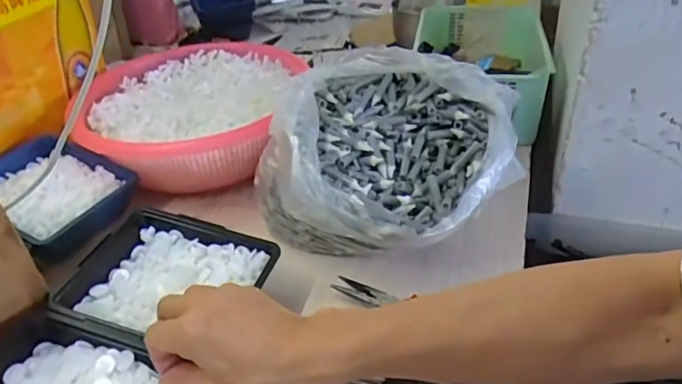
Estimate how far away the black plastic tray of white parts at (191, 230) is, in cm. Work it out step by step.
Opposite edges: (49, 309), (279, 248)
True span: about 22.0 cm
Span in pixels = sqrt((279 - 49)^2 + (309 - 248)^2) = 238 px
Focal length: about 540 px
Distance from the camera = focal length * true span / span in pixels = 540 * 22.0 / 238 = 49.9 cm
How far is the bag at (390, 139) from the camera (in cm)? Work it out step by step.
Opposite edges: (255, 171), (525, 173)
True span: about 28.9 cm
Span in pixels = sqrt((525 - 255)^2 + (173 - 171)^2) = 270 px
Distance from the camera = focal length * true span / span in pixels = 540 * 28.9 / 270 = 57.8 cm
